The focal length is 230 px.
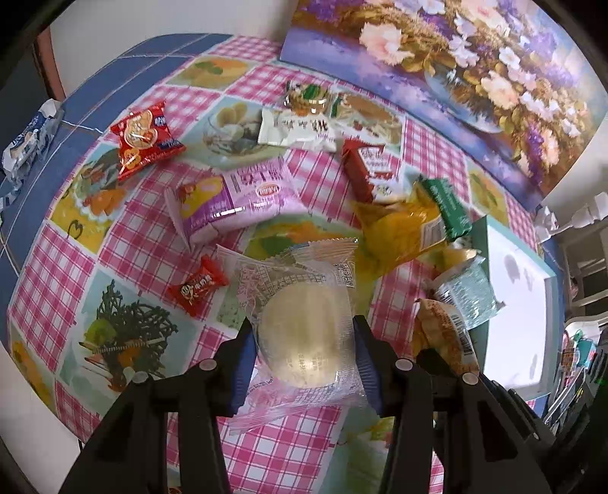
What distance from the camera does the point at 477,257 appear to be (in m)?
0.16

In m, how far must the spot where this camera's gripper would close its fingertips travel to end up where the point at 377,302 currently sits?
0.09

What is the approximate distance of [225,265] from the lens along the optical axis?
17.0 centimetres

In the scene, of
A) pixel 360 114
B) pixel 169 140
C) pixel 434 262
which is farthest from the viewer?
pixel 360 114

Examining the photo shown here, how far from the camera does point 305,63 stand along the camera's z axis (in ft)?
0.92

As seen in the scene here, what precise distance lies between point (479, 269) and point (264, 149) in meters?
0.23

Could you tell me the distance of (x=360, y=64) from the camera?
0.26 meters

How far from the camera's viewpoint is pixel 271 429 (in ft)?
0.46

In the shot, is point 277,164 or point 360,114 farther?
point 360,114

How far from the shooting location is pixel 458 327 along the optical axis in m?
0.12

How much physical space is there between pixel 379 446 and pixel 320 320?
0.489 feet

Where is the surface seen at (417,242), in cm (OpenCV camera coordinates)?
(9.0, -1.4, 16.7)

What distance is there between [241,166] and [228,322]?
0.465ft

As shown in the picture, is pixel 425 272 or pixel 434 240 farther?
pixel 425 272

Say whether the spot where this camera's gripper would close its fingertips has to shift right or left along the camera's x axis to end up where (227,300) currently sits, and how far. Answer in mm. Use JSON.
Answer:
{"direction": "left", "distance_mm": 56}

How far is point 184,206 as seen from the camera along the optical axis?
151 millimetres

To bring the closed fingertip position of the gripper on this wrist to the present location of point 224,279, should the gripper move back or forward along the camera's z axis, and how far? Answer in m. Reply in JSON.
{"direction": "forward", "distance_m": 0.031}

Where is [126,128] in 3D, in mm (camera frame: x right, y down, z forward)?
(-164, -123, 144)

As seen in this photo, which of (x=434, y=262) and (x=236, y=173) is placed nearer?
(x=236, y=173)

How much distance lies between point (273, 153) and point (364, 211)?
113 millimetres

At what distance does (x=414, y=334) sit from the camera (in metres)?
0.15

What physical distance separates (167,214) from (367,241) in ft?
0.56

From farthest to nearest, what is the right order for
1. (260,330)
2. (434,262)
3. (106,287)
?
1. (434,262)
2. (106,287)
3. (260,330)

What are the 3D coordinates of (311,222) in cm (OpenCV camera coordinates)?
(0.7, -3.3, 19.9)

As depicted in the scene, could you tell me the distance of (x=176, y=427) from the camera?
0.398ft

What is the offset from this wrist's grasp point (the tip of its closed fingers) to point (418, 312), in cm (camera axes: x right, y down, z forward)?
(7.8, -0.1, 0.9)

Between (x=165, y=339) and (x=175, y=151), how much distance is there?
0.17 m
